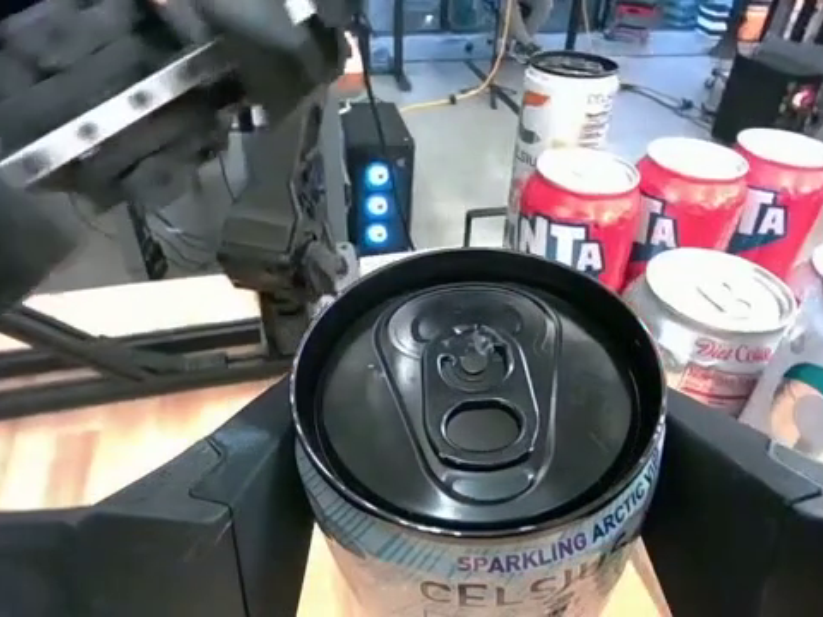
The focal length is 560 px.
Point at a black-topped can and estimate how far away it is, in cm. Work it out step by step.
Position in the image: (480, 386)
Endpoints: (299, 432), (662, 432)
Span in pixels = 662 - 299 = 363 px
Real span ≈ 4.9 cm
Depth = focal length · real span / span in pixels = 560 · 4.9 / 363 = 7.6 cm
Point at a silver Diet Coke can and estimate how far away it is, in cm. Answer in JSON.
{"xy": [714, 305], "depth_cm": 20.6}
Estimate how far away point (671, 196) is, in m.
0.30
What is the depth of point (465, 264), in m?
0.10
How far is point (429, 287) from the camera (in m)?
0.10
